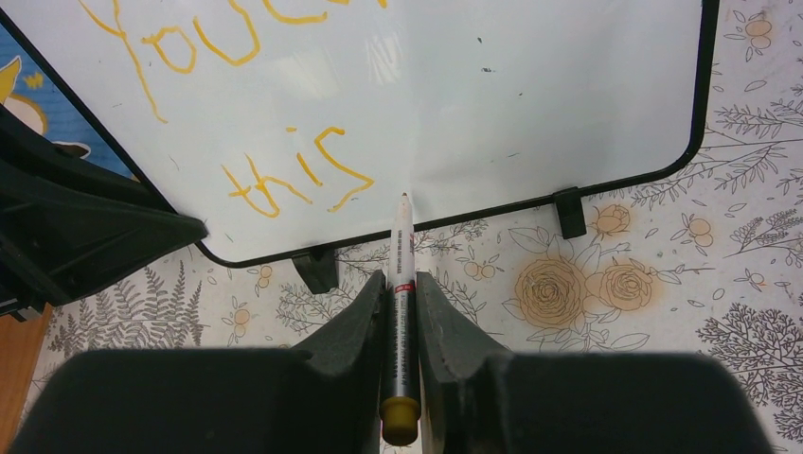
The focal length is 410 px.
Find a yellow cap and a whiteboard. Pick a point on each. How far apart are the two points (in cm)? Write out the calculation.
Yellow cap: at (400, 409), depth ≈ 9.3 cm
Whiteboard: at (291, 109), depth ≈ 20.4 cm
Gap in the image plane ≈ 11.6 cm
Depth gap = 20.4 − 9.3 = 11.1 cm
Straight-line distance = √(gap in the image plane² + depth gap²) = √(11.6² + 11.1²) = 16.1 cm
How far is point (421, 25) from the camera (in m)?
0.174
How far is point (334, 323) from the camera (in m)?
0.096
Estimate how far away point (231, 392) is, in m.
0.032
